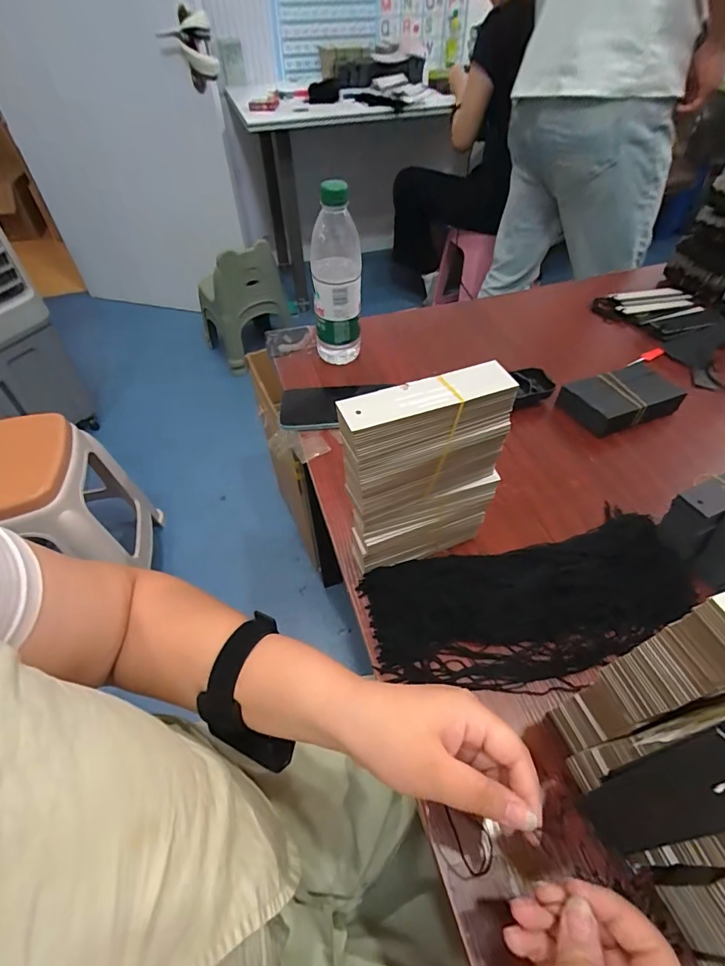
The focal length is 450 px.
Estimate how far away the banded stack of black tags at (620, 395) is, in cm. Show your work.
Opposite edges: (554, 405), (686, 393)
Physical span ≈ 17.1 cm
Span in the image = √((686 − 554)² + (405 − 393)²) = 133 px
Depth = focal length × physical span / span in the image = 450 × 17.1 / 133 = 57.9 cm
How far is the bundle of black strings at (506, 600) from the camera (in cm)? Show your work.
Opposite edges: (375, 658), (688, 572)
Physical span ≈ 29.3 cm
Span in the image = √((688 − 375)² + (658 − 572)²) = 325 px
Depth = focal length × physical span / span in the image = 450 × 29.3 / 325 = 40.6 cm
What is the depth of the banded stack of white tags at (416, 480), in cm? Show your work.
Opposite edges: (495, 361), (361, 575)
Physical span ≈ 21.6 cm
Span in the image = √((495 − 361)² + (575 − 361)²) = 252 px
Depth = focal length × physical span / span in the image = 450 × 21.6 / 252 = 38.6 cm
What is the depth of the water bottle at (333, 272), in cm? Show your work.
Opposite edges: (335, 179), (335, 365)
Physical span ≈ 24.4 cm
Span in the image = 365 − 179 = 186 px
Depth = focal length × physical span / span in the image = 450 × 24.4 / 186 = 59.0 cm
